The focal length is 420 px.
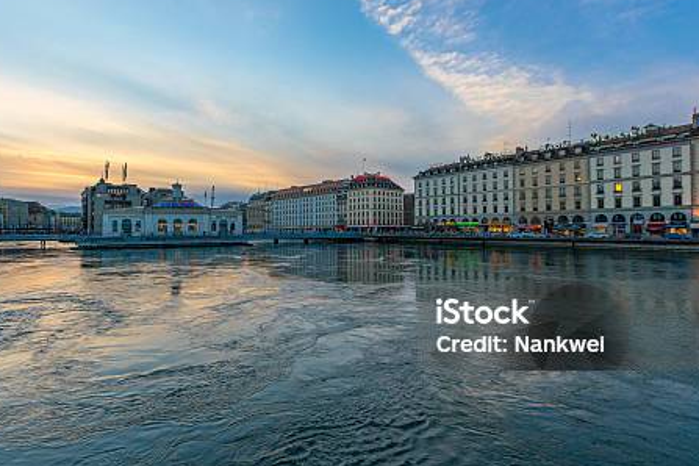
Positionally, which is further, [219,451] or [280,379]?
[280,379]

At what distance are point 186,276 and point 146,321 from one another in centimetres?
2102

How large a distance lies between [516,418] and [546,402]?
1237 millimetres

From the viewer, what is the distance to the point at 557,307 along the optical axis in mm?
22031

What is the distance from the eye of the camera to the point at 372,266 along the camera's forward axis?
4853cm

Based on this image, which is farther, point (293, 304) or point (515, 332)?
point (293, 304)

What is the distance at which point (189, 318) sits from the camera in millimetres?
19098

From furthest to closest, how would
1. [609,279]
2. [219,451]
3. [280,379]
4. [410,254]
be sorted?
[410,254]
[609,279]
[280,379]
[219,451]

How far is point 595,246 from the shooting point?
74.7 metres

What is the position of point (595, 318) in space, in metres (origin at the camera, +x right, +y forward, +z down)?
(10.70, 19.16, 3.73)

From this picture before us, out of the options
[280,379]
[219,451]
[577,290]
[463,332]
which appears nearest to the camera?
[219,451]

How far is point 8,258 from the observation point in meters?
61.2

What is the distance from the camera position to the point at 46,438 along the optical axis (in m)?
7.85

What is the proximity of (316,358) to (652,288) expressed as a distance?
2587 cm

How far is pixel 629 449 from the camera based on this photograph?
7.94m

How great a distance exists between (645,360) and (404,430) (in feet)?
29.3

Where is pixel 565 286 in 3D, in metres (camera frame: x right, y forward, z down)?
(14.64, 29.68, 3.67)

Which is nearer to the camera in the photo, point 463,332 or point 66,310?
point 463,332

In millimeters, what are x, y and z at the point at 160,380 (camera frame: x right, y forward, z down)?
(-4958, 10962, 3859)

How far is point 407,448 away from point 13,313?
20.5 meters

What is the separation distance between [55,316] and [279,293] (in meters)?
12.2

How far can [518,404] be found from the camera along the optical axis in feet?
32.3

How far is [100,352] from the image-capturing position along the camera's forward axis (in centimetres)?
1335
